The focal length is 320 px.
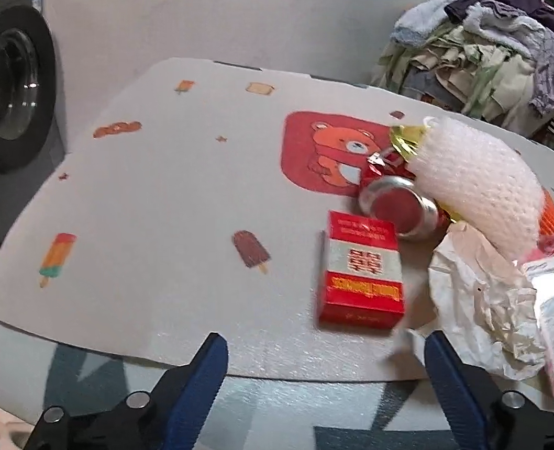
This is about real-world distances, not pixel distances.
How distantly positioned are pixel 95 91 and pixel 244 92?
902 mm

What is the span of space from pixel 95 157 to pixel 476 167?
364 mm

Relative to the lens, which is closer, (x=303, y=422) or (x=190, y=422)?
(x=190, y=422)

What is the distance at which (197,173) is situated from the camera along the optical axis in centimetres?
30.6

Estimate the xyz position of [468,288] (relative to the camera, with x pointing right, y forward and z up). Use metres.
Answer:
(0.132, 0.193, -0.043)

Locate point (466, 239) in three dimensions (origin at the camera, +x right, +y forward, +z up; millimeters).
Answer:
(143, 215, -9)

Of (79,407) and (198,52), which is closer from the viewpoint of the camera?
(79,407)

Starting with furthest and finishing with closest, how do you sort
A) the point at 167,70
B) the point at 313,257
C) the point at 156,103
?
the point at 167,70, the point at 156,103, the point at 313,257

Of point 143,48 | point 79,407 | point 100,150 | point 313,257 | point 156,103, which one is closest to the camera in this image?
point 79,407

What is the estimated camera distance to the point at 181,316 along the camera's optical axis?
203 millimetres

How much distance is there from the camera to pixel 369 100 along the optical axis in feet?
1.640

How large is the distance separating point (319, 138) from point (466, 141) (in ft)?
0.658

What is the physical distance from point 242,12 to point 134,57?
15.80 inches

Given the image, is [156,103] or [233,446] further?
[156,103]

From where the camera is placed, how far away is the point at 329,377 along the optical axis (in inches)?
7.25

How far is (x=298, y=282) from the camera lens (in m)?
0.233

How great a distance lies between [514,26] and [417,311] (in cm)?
98.3

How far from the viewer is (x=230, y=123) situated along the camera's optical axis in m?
0.380

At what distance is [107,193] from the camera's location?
0.275m

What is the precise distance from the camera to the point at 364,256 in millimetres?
225

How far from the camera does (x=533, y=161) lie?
0.474 metres

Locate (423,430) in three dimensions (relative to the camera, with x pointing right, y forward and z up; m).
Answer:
(0.091, 0.162, -0.133)

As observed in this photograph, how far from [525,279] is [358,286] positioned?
136 millimetres
